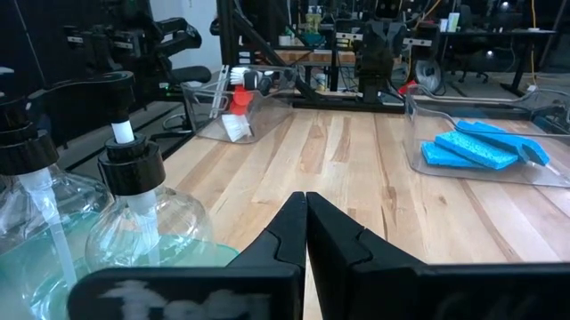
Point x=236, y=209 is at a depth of 38.3 cm.
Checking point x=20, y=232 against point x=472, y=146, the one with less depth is point x=20, y=232.
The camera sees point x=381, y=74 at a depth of 68.1 cm.
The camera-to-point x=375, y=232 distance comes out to 34.1 cm.
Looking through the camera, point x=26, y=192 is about 18.8 cm away.
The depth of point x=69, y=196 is 20.9 cm.
